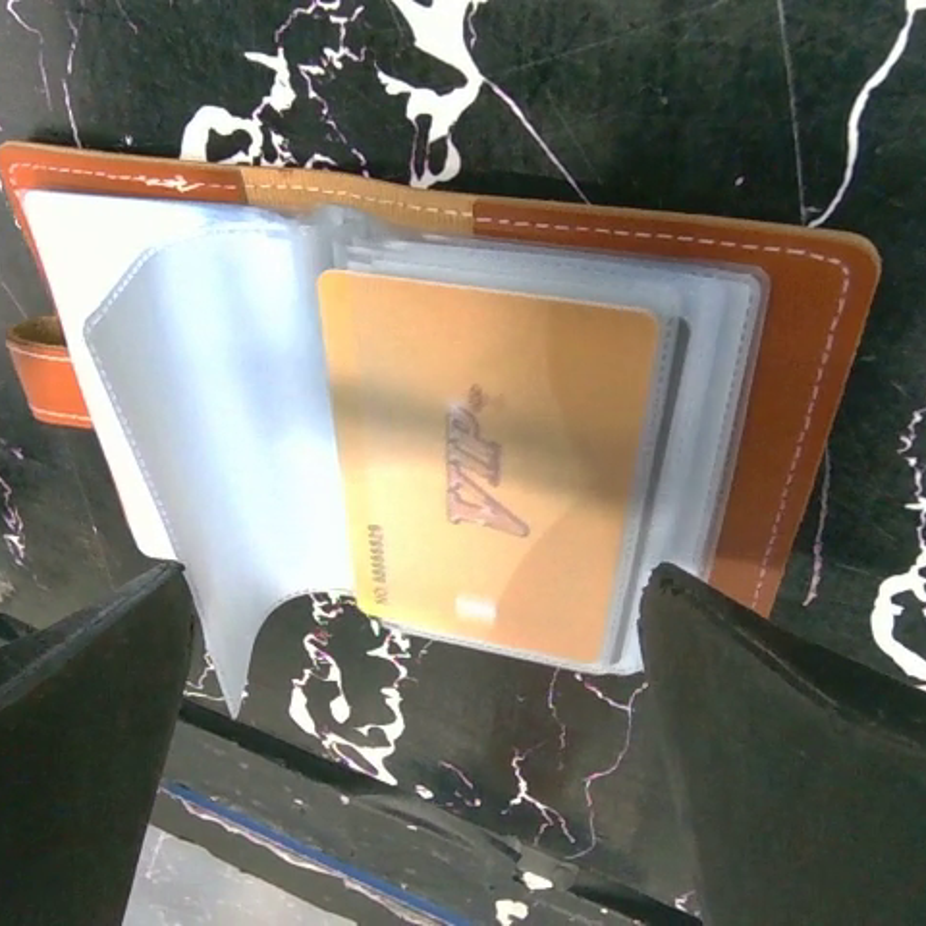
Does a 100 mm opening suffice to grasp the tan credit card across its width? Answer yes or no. yes
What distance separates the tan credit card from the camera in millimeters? Somewhere near 135 mm.
